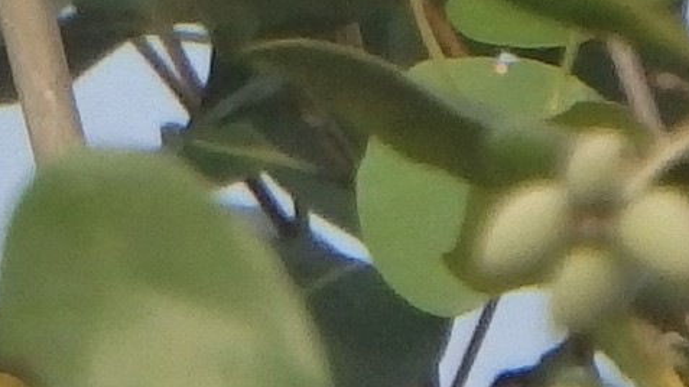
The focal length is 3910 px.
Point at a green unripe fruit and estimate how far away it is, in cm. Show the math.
Position in the image: (523, 236)
Endpoints: (486, 282), (559, 187)
Apparent size = sqrt((559 - 486)^2 + (282 - 187)^2) = 120 px
Real size ≈ 2.0 cm
Distance = focal length * real size / apparent size = 3910 * 2.0 / 120 = 65.2 cm
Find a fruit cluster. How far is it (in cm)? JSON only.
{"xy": [592, 236], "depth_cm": 64.8}
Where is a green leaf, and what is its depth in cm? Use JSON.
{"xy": [189, 380], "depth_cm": 68.3}
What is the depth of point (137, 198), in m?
0.678
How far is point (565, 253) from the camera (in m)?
0.652
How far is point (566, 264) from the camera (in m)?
0.651
